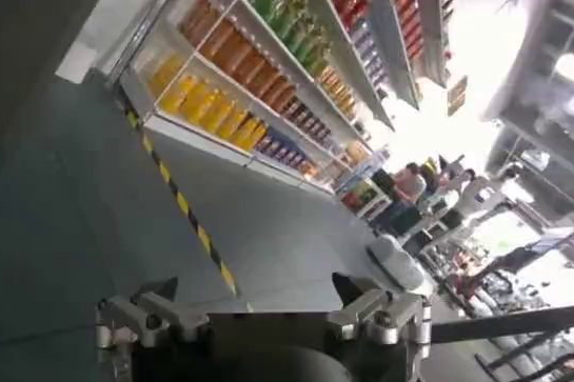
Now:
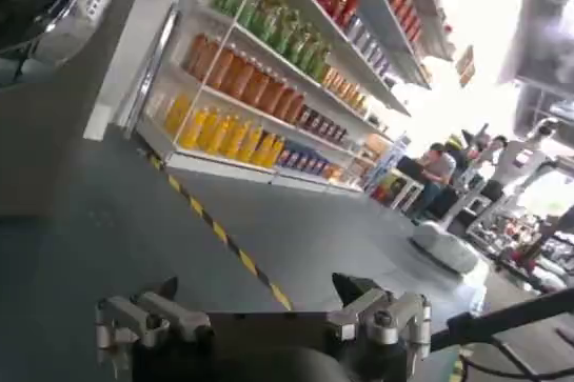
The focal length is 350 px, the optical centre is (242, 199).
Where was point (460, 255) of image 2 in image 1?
[409, 272]
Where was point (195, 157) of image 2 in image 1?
[174, 123]
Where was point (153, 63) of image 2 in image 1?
[150, 15]
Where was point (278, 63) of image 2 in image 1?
[277, 48]
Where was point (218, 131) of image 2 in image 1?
[203, 102]
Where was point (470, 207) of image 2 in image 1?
[428, 230]
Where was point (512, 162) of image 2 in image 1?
[474, 196]
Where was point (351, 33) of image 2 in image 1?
[355, 35]
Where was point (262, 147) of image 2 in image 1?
[244, 129]
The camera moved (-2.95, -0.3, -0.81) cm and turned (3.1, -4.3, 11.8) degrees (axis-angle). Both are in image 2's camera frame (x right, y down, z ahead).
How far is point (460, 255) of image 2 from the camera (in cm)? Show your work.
In image 1: (409, 272)
Lens distortion: small
With the camera's turn undone = (409, 272) rotated by (-3.1, 4.3, -11.8) degrees = (459, 255)
Shift in x = 459 − 460 = -1 px, too small to triangulate
Estimated depth ≈ 319.2 cm
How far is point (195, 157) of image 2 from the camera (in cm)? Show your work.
In image 1: (174, 123)
Lens distortion: small
With the camera's turn undone = (174, 123) rotated by (-3.1, 4.3, -11.8) degrees = (189, 156)
Shift in x = 189 − 195 = -6 px, too small to triangulate
Estimated depth ≈ 184.3 cm
